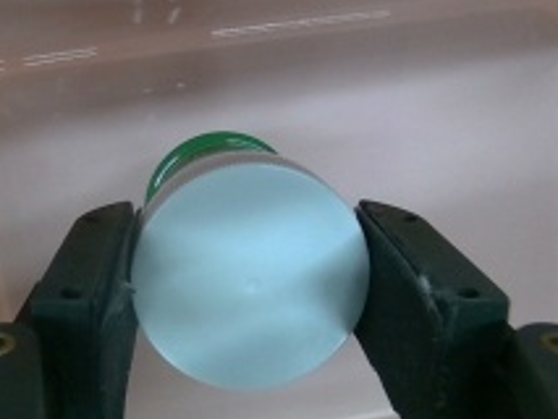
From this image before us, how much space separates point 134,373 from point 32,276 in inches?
1.99

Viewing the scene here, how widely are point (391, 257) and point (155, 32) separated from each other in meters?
0.115

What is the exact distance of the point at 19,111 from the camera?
0.166m

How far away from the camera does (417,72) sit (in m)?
0.196

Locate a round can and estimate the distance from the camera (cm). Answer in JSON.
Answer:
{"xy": [250, 291], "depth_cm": 9.4}

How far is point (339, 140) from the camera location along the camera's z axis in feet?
0.640

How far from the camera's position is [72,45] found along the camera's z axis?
16.5 centimetres

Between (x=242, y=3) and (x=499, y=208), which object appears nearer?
(x=242, y=3)

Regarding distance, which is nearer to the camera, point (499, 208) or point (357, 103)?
point (357, 103)

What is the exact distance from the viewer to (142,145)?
0.179m

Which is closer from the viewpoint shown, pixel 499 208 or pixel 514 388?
pixel 514 388

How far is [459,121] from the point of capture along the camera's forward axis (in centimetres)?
20.5

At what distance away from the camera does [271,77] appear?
7.26 inches

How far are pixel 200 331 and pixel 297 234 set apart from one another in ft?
0.075

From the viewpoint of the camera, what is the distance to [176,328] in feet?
0.306

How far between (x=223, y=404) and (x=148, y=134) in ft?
0.337

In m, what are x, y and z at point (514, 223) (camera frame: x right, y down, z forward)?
(0.083, 0.005, 0.220)

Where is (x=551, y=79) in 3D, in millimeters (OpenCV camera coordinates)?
(91, -44, 209)
